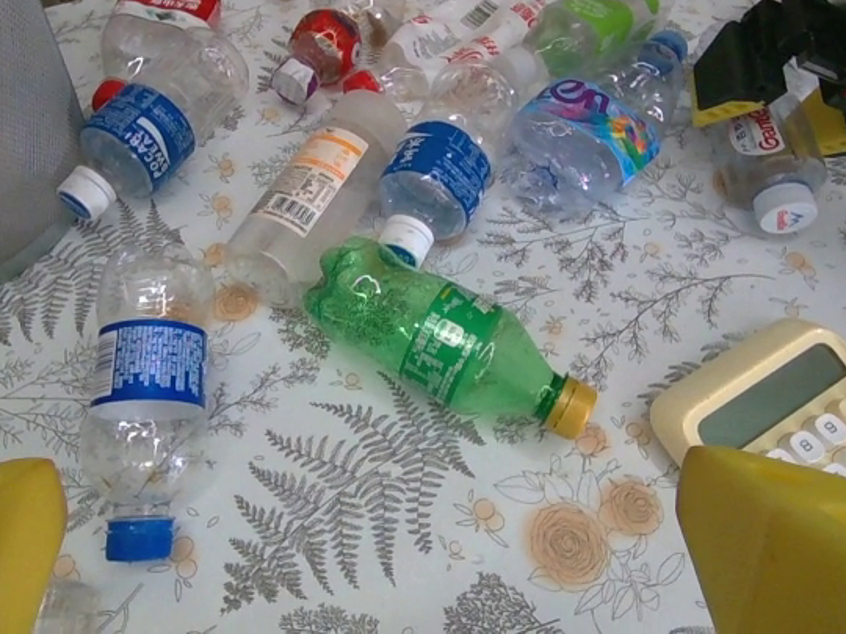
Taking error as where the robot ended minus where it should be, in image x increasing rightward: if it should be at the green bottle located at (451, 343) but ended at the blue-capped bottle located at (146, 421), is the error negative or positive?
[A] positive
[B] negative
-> [B] negative
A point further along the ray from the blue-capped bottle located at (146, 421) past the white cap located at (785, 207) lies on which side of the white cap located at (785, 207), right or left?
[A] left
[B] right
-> [B] right
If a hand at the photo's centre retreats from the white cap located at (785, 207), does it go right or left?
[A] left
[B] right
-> [A] left
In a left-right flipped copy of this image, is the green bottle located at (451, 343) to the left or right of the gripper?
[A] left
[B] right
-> [A] left
